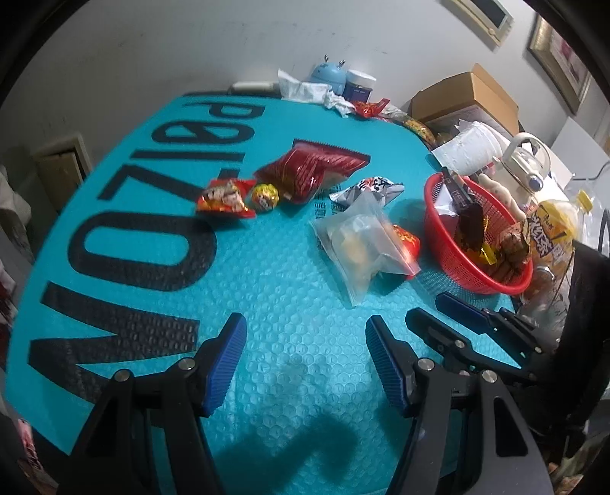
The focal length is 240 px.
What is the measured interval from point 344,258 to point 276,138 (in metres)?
0.24

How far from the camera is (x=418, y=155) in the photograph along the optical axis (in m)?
0.39

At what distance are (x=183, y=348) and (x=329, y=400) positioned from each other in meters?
0.11

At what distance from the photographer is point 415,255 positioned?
0.20m

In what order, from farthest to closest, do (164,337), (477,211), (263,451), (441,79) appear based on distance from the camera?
(441,79)
(477,211)
(164,337)
(263,451)

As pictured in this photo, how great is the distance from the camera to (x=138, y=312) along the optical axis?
5.73 inches

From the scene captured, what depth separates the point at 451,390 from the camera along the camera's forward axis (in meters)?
0.06

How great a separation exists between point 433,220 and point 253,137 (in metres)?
0.27

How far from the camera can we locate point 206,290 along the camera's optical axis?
171mm

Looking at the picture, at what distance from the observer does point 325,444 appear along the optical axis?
0.399 feet

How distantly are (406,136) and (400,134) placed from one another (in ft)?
0.05

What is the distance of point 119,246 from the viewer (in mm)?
170

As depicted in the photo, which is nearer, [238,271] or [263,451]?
[263,451]

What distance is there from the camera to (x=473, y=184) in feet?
0.84

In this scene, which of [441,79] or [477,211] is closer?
[477,211]

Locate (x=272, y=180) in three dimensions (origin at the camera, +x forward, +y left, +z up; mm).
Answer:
(228, 32, 78)

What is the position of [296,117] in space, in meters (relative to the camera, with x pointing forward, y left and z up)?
(0.382, 0.014, 0.263)

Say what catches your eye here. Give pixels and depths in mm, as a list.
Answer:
- table (267, 305): 175 mm
